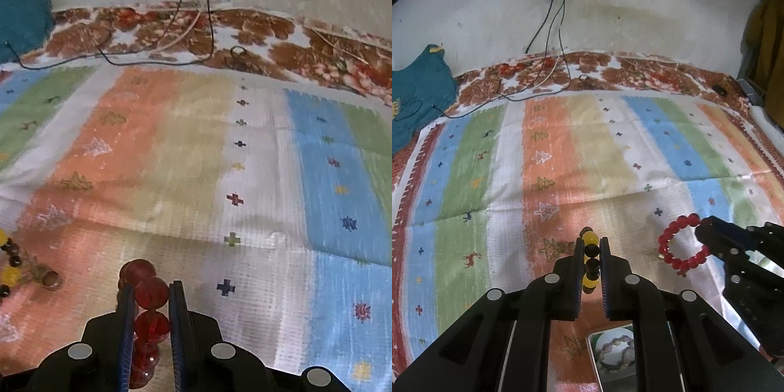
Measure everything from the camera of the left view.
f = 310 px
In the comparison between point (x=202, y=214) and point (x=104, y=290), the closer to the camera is point (x=104, y=290).
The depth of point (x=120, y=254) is 28.3 cm.
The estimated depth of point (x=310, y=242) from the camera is 30.6 cm.
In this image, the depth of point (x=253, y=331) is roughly 23.6 cm.
